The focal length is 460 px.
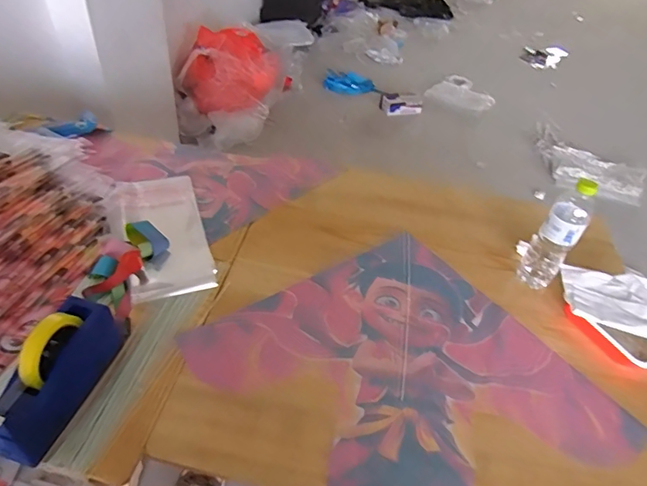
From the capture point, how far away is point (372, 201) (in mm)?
1023

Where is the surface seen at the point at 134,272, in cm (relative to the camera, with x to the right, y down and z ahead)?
(-32.7, 5.0, 77.4)

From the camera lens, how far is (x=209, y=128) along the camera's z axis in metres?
2.07

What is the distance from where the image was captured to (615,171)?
210.1 centimetres

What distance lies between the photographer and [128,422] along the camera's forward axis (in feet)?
2.03

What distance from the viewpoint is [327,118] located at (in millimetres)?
2384

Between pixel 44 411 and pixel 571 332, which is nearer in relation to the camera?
pixel 44 411

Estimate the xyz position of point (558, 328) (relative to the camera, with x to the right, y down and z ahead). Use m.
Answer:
(0.412, 0.150, 0.818)

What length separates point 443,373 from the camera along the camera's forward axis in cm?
73.1

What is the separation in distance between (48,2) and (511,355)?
1.47 m

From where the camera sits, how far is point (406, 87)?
2.60m

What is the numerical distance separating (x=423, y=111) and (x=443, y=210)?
1519 mm

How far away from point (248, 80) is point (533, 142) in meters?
1.42

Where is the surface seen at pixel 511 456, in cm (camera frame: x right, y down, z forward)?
(26.3, 29.9, 64.7)

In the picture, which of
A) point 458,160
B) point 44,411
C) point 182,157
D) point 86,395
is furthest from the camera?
point 458,160

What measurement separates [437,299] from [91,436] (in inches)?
23.48

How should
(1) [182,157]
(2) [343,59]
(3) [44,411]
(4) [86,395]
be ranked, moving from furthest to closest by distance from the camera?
1. (2) [343,59]
2. (1) [182,157]
3. (4) [86,395]
4. (3) [44,411]

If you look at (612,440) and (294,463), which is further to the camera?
(612,440)

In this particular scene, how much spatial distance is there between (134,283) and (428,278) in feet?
1.76

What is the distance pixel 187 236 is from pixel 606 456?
2.509 ft

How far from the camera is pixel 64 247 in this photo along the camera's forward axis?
80.8 centimetres

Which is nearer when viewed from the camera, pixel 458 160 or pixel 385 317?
pixel 385 317

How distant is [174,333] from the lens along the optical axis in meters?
0.73
